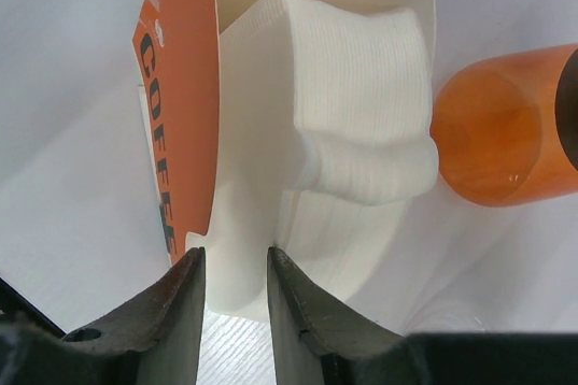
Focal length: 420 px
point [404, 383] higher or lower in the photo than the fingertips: Lower.
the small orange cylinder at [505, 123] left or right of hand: Right.
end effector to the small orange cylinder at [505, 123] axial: 3.3 inches.
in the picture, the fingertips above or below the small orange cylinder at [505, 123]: Below.
